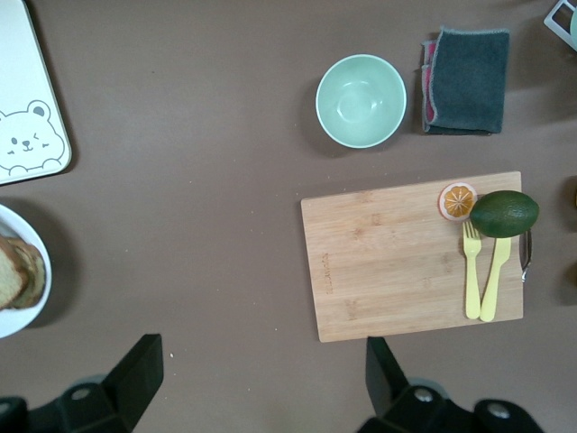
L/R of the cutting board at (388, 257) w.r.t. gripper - right
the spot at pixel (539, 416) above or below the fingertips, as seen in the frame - below
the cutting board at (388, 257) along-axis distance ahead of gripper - 37 centimeters
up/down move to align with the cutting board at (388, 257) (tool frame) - down: 5 centimeters
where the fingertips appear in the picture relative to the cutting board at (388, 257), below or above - below
